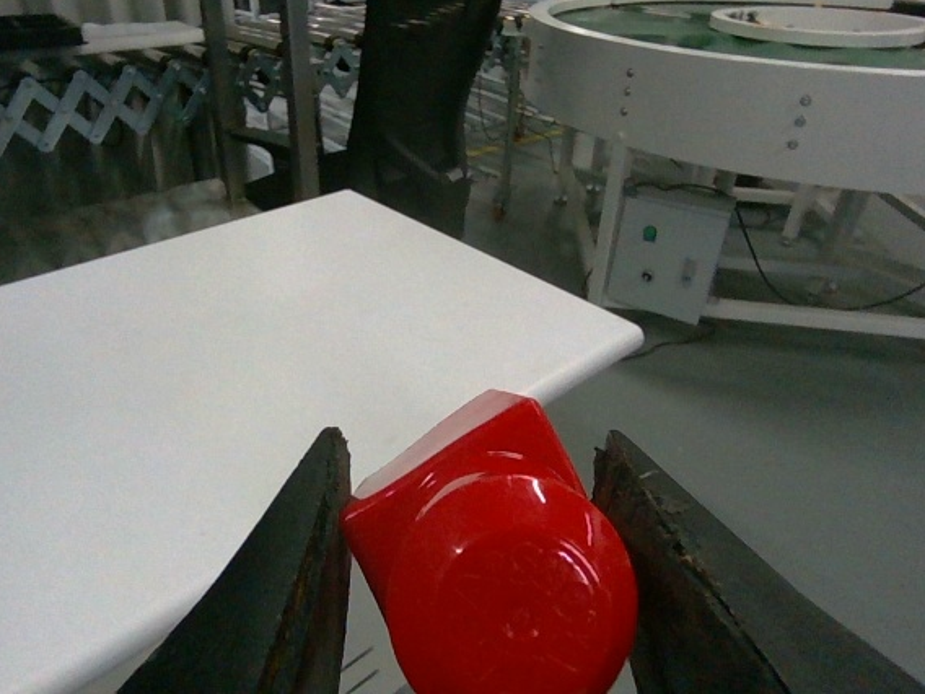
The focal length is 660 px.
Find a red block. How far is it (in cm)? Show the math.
Pixel: (494, 580)
Edges: (390, 636), (599, 510)
Apparent span = sqrt((599 - 390)^2 + (636 - 510)^2) = 244 px
True span: about 2.7 cm
Depth = focal length * true span / apparent span = 660 * 2.7 / 244 = 7.3 cm
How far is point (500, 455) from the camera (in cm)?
8.7
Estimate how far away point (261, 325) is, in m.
0.636
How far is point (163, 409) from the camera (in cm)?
52.1
